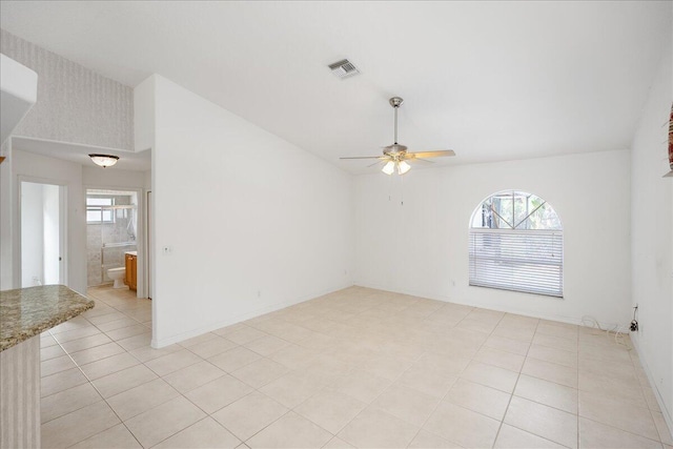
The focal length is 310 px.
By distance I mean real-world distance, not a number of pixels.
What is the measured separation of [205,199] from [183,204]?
1.03 feet

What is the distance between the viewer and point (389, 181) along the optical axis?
6.46 metres

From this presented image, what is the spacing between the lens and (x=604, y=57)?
7.89ft

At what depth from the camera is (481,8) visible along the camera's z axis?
214 centimetres

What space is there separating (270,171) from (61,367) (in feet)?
11.5

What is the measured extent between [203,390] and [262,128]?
3.70 meters

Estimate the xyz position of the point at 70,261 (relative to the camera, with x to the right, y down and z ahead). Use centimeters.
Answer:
(-442, 61, 514)

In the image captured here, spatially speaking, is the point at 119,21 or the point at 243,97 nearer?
the point at 119,21

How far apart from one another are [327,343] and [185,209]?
2.49m

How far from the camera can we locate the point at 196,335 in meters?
4.05

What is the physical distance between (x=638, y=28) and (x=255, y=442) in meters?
3.88

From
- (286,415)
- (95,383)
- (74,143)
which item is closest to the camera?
(286,415)

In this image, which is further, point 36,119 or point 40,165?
point 40,165

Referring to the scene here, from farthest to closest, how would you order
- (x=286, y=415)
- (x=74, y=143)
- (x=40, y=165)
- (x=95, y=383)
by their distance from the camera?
(x=40, y=165) → (x=74, y=143) → (x=95, y=383) → (x=286, y=415)

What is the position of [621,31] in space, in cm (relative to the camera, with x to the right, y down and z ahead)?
(198, -134, 214)

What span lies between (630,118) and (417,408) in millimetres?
3708

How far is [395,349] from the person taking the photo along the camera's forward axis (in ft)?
12.1

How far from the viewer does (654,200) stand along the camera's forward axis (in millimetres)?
2719

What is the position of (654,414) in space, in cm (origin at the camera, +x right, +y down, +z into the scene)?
(252, 151, 245)

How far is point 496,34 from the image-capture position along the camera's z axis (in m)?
2.34

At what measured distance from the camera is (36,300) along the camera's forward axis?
1.60 metres

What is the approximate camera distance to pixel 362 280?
7051 millimetres
